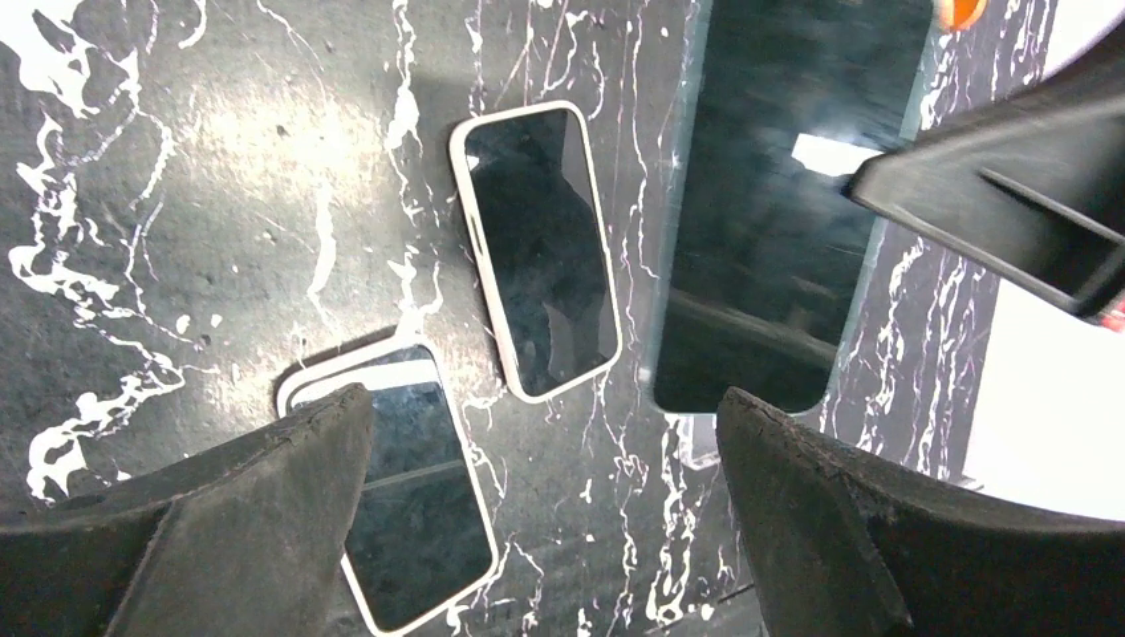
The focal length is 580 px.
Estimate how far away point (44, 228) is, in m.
0.200
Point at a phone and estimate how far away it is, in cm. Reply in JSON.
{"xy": [522, 146], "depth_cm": 28.3}
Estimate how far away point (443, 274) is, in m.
0.285
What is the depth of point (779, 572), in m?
0.107
